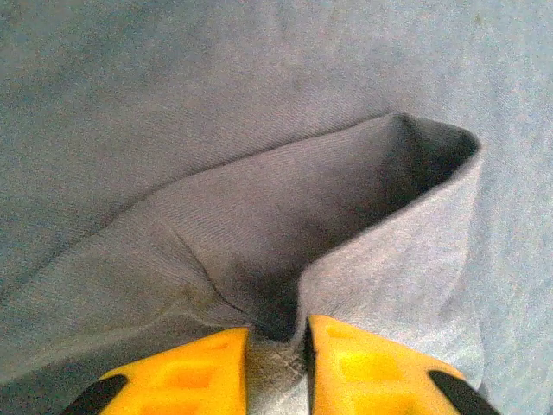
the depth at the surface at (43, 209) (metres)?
0.073 metres
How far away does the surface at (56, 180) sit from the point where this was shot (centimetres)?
7.3 centimetres
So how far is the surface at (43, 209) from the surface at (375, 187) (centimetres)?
9.5 centimetres
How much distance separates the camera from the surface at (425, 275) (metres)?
0.115 metres
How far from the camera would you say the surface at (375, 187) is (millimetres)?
115 millimetres
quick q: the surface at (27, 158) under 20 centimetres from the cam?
yep
